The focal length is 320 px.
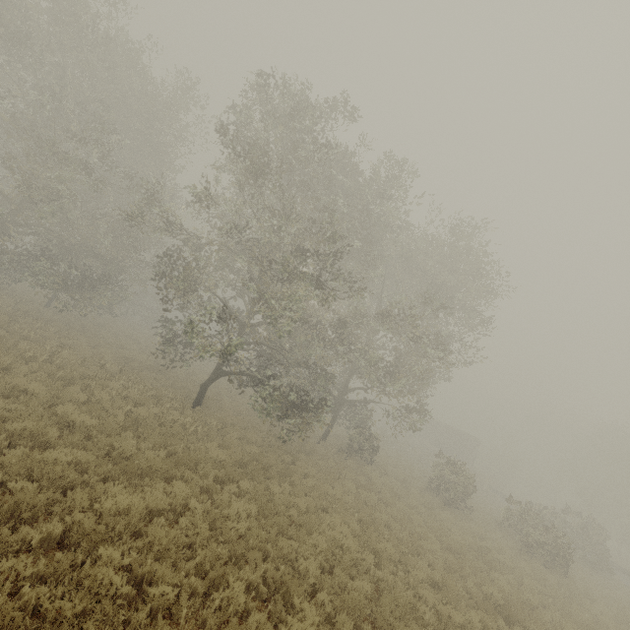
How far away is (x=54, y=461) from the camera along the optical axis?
282 inches

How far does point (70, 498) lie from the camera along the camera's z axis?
6188 millimetres

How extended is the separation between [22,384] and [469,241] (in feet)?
69.9

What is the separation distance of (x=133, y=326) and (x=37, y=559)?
33652 millimetres

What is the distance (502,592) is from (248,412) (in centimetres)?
1494

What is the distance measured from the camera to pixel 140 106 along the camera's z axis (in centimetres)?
1875

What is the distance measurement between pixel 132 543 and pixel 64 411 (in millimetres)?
5384

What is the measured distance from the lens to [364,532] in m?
10.7

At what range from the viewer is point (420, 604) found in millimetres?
8391

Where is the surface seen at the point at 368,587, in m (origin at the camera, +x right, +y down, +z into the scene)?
(1.34, 6.80, 7.87)

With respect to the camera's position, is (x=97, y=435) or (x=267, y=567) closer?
(x=267, y=567)

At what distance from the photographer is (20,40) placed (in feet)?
47.4

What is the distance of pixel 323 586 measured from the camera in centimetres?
733

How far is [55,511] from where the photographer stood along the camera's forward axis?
20.8 ft

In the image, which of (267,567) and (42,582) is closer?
(42,582)

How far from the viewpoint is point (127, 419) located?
10633 mm

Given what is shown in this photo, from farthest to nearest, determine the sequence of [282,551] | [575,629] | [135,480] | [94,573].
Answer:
[575,629] → [135,480] → [282,551] → [94,573]

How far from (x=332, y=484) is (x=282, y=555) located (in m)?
7.27

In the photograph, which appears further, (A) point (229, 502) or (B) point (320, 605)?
(A) point (229, 502)

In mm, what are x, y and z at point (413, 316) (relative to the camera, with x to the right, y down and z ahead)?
(4603, 69, 14656)

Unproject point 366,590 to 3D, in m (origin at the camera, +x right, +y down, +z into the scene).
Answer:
(1.26, 6.73, 7.71)

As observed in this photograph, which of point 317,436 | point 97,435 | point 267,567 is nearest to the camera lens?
point 267,567
